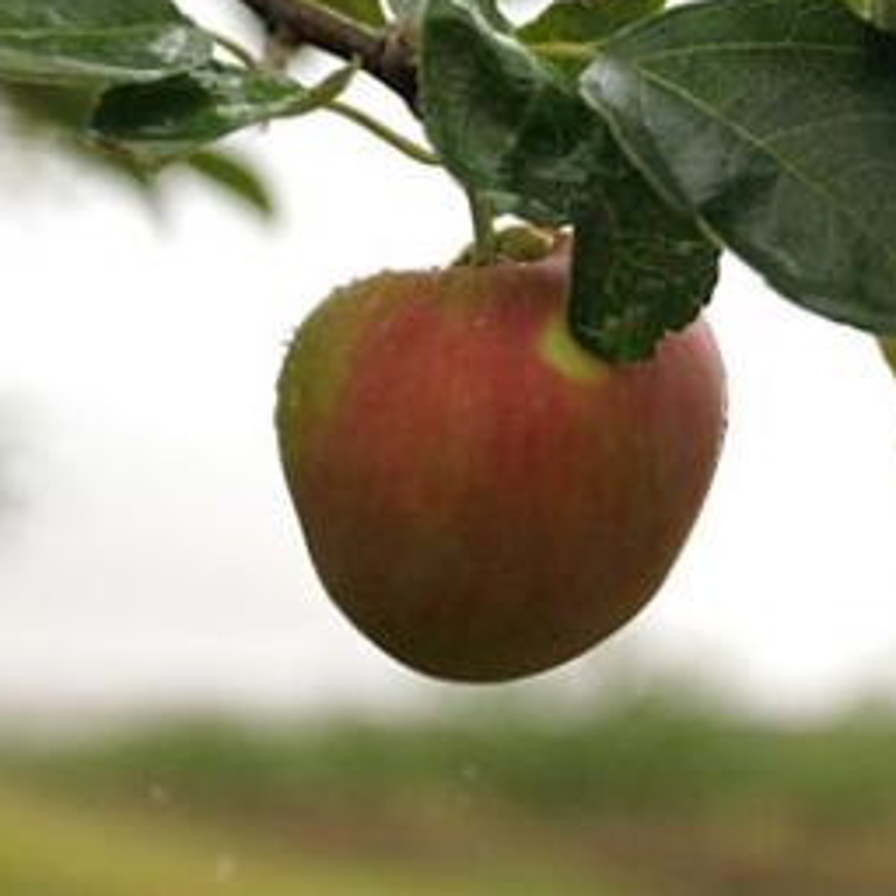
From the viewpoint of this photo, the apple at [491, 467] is 63.7 centimetres away.
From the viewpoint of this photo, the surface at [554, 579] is 63.9 centimetres away.
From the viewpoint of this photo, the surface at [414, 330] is 64.9 centimetres away.
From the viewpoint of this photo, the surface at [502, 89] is 58.6 centimetres away.
